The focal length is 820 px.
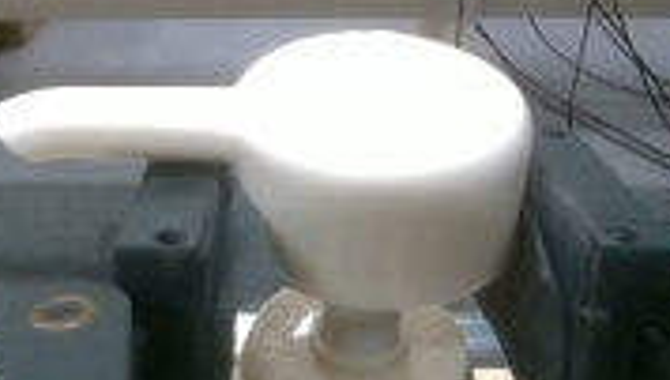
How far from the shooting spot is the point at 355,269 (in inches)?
3.32

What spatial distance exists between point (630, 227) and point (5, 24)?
218.7 cm

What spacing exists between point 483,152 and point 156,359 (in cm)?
3.8

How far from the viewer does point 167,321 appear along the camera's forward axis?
3.03 inches

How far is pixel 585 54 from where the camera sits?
191.4 centimetres

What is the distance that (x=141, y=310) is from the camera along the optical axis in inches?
3.01

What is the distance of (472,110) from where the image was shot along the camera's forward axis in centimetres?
8.8

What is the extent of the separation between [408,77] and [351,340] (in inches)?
1.21

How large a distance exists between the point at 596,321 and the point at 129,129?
52 mm

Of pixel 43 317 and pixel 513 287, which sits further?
pixel 513 287

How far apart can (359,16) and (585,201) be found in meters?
1.483

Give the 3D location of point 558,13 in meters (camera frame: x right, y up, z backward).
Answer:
(0.411, 0.328, -1.510)

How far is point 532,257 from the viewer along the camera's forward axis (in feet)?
0.290

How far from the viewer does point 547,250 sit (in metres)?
0.087

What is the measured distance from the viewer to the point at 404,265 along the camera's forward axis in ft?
0.276

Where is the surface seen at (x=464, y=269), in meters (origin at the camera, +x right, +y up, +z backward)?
(0.013, -0.008, -0.087)

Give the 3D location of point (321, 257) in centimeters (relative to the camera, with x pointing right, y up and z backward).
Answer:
(-0.1, -0.7, -8.5)

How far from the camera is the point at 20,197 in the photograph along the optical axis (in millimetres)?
1580
